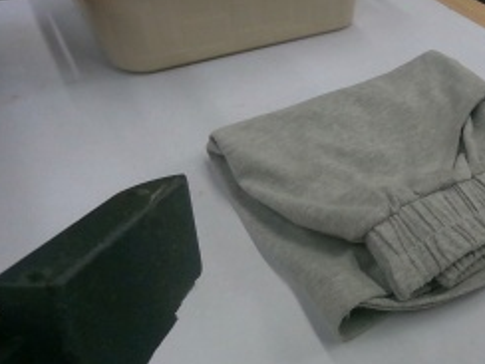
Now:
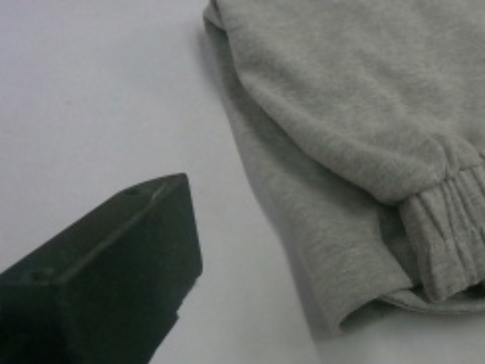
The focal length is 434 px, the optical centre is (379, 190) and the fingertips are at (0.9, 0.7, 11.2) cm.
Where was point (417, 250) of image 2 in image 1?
[383, 268]
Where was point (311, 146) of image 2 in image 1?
[295, 216]
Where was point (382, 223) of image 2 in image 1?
[358, 258]
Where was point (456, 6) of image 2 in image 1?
[386, 93]
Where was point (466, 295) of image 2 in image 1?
[427, 291]
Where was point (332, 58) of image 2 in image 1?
[301, 154]
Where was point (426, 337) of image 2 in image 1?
[410, 331]
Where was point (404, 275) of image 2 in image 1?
[379, 288]
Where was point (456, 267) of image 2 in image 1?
[411, 272]
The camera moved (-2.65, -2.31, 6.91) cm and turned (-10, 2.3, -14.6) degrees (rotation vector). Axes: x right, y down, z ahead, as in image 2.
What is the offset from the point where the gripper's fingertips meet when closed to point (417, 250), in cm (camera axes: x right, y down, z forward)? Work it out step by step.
Match in image 1: (383, 268)
Lens distortion: small
Corrected for the turn = (383, 268) rotated by (10, -2.3, 14.6) degrees = (356, 189)
Parallax in x = 356 - 417 = -61 px
Pixels from centre = 356 - 379 = -23 px
Depth = (focal length * move right - pixels from centre * move ahead) / parallax = (434 * (-2.65) - (-23) * 6.91) / (-61) = (-1150.1 - (-158.93)) / (-61) = -991.17 / (-61) = 16.2 cm
Right of the camera = (x - centre x) * depth / focal length = (417 - 379) * 16.2 / 434 = 1.4 cm
Down from the camera = (y - centre y) * depth / focal length = (250 - 190) * 16.2 / 434 = 2.2 cm
From the fingertips = (right, down, depth) - fingertips = (1.4, 2.2, 16.2) - (0.9, 0.7, 11.2) = (0.5, 1.5, 5.0) cm
Between the fingers? no
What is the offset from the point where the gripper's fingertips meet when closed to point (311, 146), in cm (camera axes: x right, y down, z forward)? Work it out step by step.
Match in image 1: (295, 216)
Lens distortion: small
Corrected for the turn = (295, 216) rotated by (10, -2.3, 14.6) degrees = (282, 116)
Parallax in y = 116 - 146 = -30 px
Pixels from centre = 116 - 190 = -74 px
Depth = (focal length * move down - pixels from centre * move ahead) / parallax = (434 * (-2.31) - (-74) * 6.91) / (-30) = (-1002.54 - (-511.34)) / (-30) = -491.2 / (-30) = 16.4 cm
Right of the camera = (x - centre x) * depth / focal length = (311 - 379) * 16.4 / 434 = -2.6 cm
Down from the camera = (y - centre y) * depth / focal length = (146 - 190) * 16.4 / 434 = -1.7 cm
From the fingertips = (right, down, depth) - fingertips = (-2.6, -1.7, 16.4) - (0.9, 0.7, 11.2) = (-3.5, -2.4, 5.2) cm
Between the fingers? no
